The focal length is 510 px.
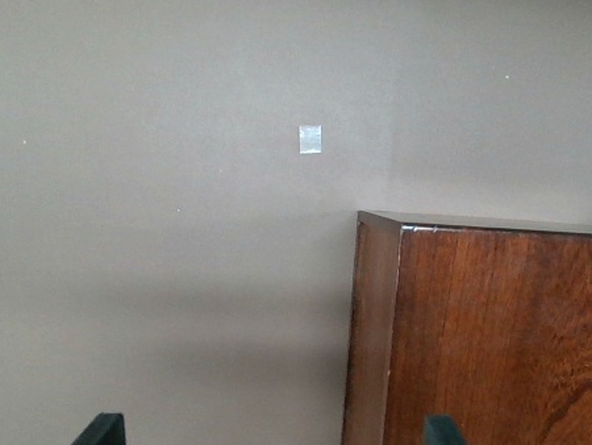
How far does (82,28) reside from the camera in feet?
1.82

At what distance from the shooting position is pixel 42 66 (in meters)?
0.56

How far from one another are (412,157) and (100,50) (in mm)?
361

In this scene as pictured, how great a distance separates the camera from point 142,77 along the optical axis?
561mm

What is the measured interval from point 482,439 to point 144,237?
397 mm

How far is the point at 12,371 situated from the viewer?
0.58 metres

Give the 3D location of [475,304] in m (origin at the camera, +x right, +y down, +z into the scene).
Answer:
(0.133, 0.061, 0.376)

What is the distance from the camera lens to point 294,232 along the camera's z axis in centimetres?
57.9

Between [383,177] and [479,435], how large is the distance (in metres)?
0.29

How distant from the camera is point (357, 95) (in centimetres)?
57.2

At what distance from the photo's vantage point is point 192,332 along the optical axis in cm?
58.1

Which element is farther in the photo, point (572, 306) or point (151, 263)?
point (151, 263)

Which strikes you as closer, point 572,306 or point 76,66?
point 572,306

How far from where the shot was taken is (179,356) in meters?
0.58

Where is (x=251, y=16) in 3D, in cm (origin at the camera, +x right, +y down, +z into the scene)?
(-4.8, -22.1, 56.2)

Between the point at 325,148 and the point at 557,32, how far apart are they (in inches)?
11.23

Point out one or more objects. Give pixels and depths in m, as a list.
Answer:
- box [520, 379]: 0.381 m
